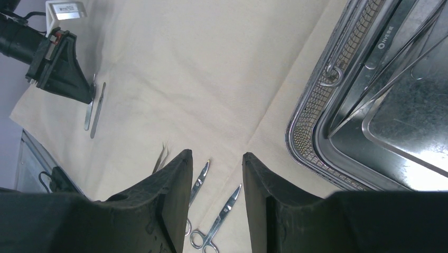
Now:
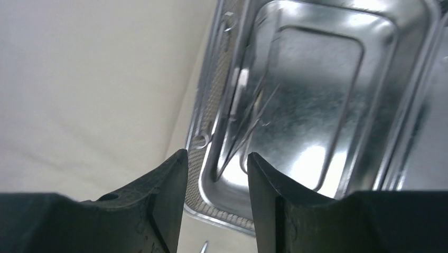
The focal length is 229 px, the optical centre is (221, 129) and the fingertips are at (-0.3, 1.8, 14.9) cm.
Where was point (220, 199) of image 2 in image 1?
[330, 157]
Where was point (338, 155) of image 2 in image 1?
out of view
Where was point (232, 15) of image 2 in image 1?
out of view
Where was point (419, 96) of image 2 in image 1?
out of view
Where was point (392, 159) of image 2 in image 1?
out of view
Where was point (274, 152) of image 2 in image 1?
[422, 116]
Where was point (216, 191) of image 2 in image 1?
[326, 148]
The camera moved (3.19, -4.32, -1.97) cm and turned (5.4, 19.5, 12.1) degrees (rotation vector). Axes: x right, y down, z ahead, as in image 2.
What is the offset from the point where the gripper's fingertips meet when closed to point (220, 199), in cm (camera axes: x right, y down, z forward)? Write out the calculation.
Same point in image 1: (330, 157)
Lens distortion: small
Corrected for the turn = (330, 157) rotated by (-5.4, -19.5, -12.1) degrees = (251, 162)
Shift in y = 162 - 199 = -37 px
Pixels from centre = 162 - 129 = 33 px
Depth = (focal length * move down - pixels from centre * move ahead) / shift = (229 * (-4.32) - 33 * (-1.97)) / (-37) = (-989.28 - (-65.01)) / (-37) = -924.27 / (-37) = 25.0 cm
Right of the camera = (x - centre x) * depth / focal length = (220 - 221) * 25.0 / 229 = -0.1 cm
Down from the camera = (y - centre y) * depth / focal length = (199 - 129) * 25.0 / 229 = 7.6 cm
From the fingertips = (right, down, depth) - fingertips = (-0.1, 7.6, 25.0) - (-0.3, 1.8, 14.9) = (0.2, 5.8, 10.1) cm
Would closing now pinch that exact spot? no
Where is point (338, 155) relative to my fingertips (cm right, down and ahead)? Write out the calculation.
Same point in image 1: out of view, so can't triangulate
Estimated depth ≈ 24.7 cm
Right of the camera ≈ 12.8 cm
Down from the camera ≈ 2.8 cm
From the fingertips = (right, down, depth) - fingertips = (12.8, 2.8, 24.7) - (-0.3, 1.8, 14.9) = (13.1, 1.0, 9.8) cm
Would closing now pinch that exact spot? no
